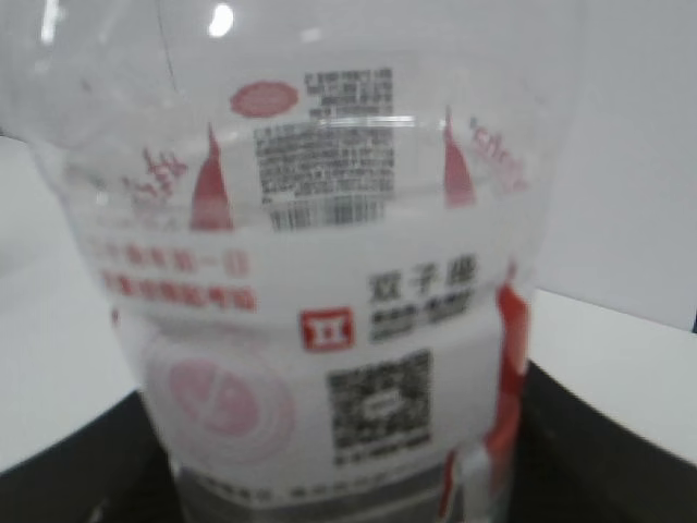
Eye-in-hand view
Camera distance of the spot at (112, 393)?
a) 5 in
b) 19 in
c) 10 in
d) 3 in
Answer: c
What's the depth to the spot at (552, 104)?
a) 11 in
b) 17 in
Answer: a
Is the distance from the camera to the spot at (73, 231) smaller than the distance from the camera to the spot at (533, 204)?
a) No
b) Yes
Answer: a
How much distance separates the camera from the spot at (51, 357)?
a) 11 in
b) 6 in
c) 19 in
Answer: a
